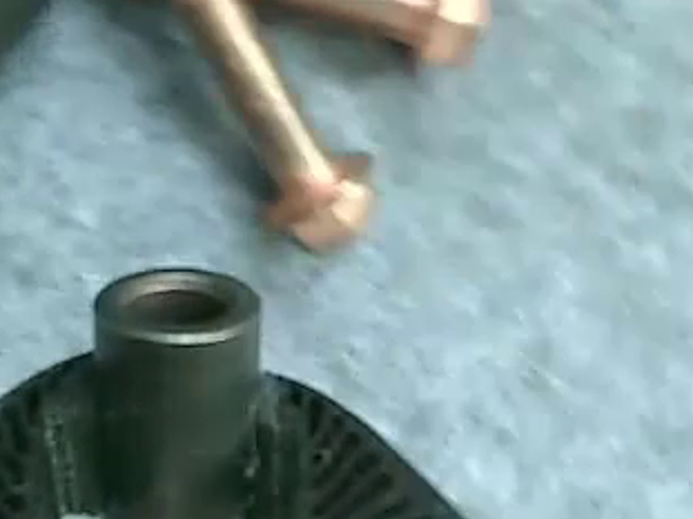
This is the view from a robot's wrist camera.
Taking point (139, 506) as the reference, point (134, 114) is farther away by 5.1 cm.
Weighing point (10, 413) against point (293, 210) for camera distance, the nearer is point (10, 413).
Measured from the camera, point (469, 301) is 17.7 cm away.
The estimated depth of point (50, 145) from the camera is 16.1 cm.
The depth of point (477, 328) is 17.8 cm.
